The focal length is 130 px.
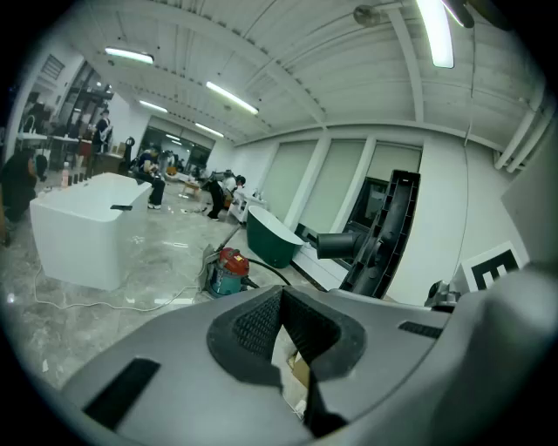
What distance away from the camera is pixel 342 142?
87.00 inches

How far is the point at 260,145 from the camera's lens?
421.3cm

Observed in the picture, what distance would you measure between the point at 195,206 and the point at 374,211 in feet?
12.724

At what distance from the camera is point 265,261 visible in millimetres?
2057

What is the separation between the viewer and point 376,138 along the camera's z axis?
1.666 m

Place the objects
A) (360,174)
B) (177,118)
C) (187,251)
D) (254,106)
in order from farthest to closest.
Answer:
1. (177,118)
2. (254,106)
3. (360,174)
4. (187,251)

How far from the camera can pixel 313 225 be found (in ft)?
7.776

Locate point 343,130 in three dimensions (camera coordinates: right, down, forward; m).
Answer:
(1.163, -1.679, 2.019)

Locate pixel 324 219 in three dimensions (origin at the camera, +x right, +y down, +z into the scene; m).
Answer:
(0.758, -0.014, 2.216)

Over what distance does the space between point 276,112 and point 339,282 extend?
12.124 feet

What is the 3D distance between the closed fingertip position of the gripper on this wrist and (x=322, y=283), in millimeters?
2038

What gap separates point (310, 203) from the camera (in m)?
2.499

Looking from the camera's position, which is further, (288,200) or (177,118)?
(177,118)

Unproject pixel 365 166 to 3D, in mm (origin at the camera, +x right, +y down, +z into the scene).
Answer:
(1312, -838, 1754)

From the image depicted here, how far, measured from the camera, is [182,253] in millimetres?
1364

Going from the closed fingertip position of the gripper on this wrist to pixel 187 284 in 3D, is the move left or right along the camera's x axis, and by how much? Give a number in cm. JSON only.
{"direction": "left", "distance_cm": 87.6}

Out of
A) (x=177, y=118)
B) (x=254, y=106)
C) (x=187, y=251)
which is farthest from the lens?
(x=177, y=118)

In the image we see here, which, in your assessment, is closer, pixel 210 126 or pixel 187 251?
pixel 187 251

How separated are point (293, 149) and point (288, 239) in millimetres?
2390

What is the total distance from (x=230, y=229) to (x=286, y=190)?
1551 millimetres

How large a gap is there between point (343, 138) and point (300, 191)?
1.362 metres

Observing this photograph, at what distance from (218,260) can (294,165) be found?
9.106ft

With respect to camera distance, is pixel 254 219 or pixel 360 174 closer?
pixel 360 174

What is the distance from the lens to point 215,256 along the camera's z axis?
3.294ft

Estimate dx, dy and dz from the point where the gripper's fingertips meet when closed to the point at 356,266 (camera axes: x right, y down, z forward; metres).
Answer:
(0.076, -0.002, 0.022)

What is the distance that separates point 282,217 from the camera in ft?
9.714

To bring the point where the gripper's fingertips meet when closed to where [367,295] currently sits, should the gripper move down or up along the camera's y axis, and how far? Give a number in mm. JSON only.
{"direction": "down", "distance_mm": 21}
